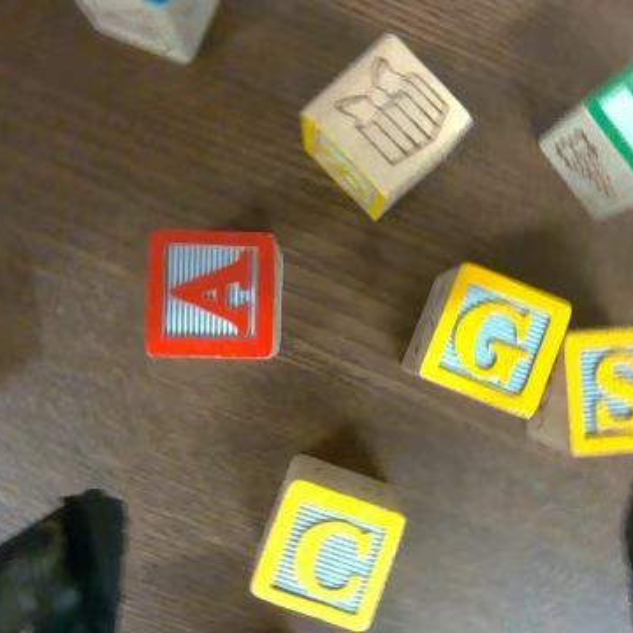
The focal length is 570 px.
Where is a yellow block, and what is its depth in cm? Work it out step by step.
Pixel: (623, 361)
Edge pixels: (621, 330), (630, 451)
Apparent span = sqrt((630 - 621)^2 + (451 - 330)^2) = 121 px
Physical span ≈ 3.0 cm
Distance from the camera = focal length * physical span / apparent span = 570 * 3.0 / 121 = 14.1 cm
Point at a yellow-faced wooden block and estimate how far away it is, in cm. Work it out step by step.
Pixel: (486, 341)
Edge pixels: (466, 395), (512, 279)
Apparent span = sqrt((512 - 466)^2 + (395 - 279)^2) = 125 px
Physical span ≈ 3.1 cm
Distance from the camera = focal length * physical span / apparent span = 570 * 3.1 / 125 = 14.1 cm
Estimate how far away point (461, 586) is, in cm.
16.9
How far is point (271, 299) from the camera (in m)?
0.139
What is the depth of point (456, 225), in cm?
17.3
